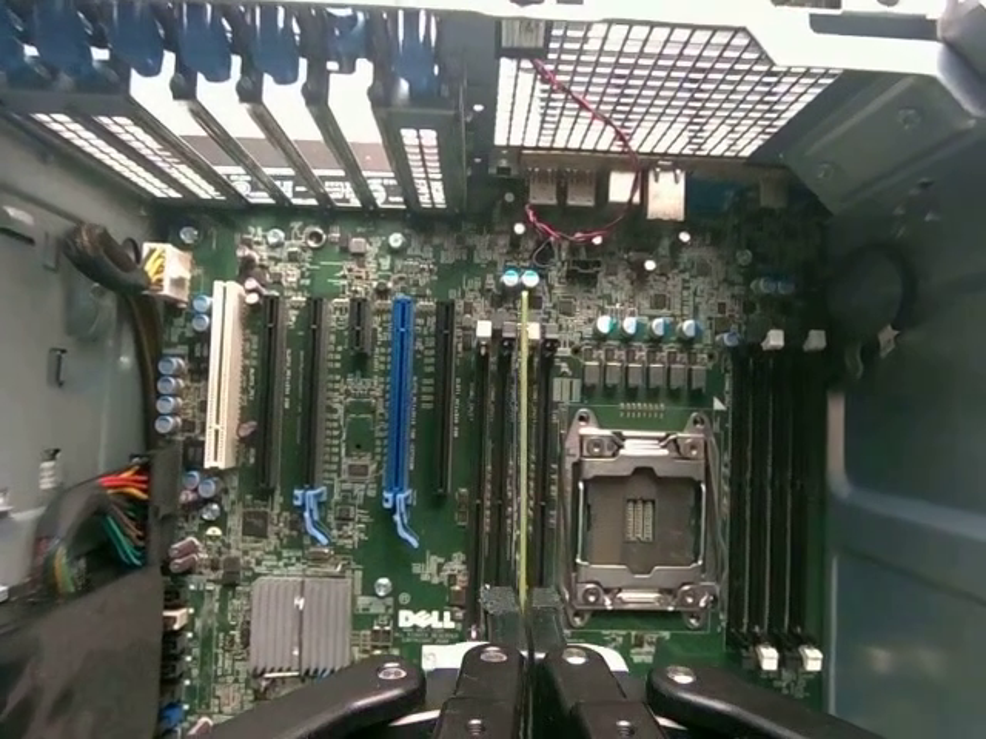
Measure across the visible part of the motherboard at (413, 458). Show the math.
Real span ≈ 29.6 cm
Edge pixels: (185, 466), (798, 447)
Span in pixels = √((798 − 185)² + (466 − 447)²) = 613 px
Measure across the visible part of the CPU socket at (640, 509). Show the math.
Real span ≈ 8.5 cm
Edge pixels: (639, 609), (641, 431)
Span in pixels = √((641 − 639)² + (609 − 431)²) = 178 px
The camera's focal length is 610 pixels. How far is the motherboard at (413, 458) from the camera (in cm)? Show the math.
Distance = focal length × real span ÷ span in pixels = 610 × 29.6 ÷ 613 = 29.5 cm
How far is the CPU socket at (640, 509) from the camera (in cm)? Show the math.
Distance = focal length × real span ÷ span in pixels = 610 × 8.5 ÷ 178 = 29.1 cm
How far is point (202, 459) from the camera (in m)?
0.286
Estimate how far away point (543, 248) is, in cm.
29.2
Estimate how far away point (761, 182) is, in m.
0.280
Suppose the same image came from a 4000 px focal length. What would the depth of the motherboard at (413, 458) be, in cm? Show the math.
Distance = focal length × real span ÷ span in pixels = 4000 × 29.6 ÷ 613 = 193.1 cm
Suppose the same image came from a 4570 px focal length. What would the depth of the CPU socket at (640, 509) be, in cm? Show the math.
Distance = focal length × real span ÷ span in pixels = 4570 × 8.5 ÷ 178 = 218.2 cm
